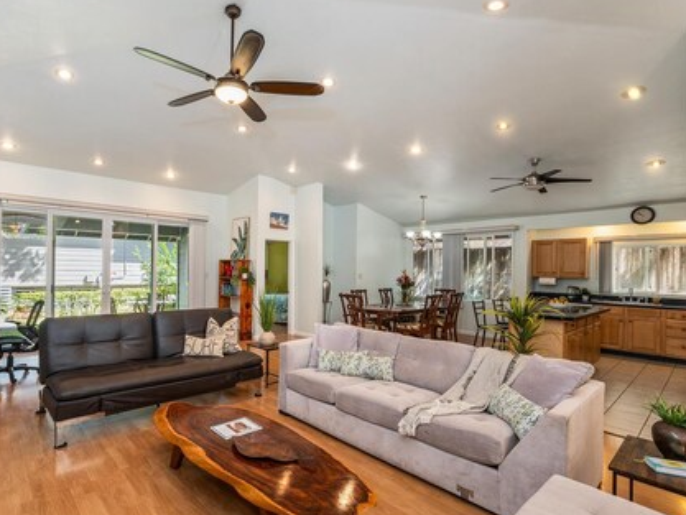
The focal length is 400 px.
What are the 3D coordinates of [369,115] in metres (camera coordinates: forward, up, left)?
(4.77, 1.62, -0.26)

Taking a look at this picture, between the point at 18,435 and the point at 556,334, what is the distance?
5.79 m

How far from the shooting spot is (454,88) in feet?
13.5

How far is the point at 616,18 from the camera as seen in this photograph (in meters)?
3.18

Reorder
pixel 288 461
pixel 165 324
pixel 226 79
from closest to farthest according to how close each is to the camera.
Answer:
pixel 288 461
pixel 226 79
pixel 165 324

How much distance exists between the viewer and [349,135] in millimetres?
5325

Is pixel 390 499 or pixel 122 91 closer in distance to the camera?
pixel 390 499

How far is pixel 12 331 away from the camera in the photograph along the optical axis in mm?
4620

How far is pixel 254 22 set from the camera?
327cm

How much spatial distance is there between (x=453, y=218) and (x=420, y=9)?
232 inches

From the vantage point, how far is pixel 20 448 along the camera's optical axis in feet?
8.62

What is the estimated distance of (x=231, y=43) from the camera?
3.42m

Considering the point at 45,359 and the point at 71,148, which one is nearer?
the point at 45,359

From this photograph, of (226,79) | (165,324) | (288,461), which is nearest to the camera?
(288,461)

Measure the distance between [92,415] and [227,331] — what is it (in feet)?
5.09

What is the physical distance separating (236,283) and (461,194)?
4226 millimetres

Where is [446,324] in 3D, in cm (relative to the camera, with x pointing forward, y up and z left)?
(656, -111, -160)

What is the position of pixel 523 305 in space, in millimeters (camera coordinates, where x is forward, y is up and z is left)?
(3795, -448, -1598)

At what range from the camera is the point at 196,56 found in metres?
3.65

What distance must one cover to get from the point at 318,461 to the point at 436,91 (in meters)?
3.62

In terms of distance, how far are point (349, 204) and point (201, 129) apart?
407 centimetres

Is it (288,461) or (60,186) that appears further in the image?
(60,186)

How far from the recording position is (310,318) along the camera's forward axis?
7.16m
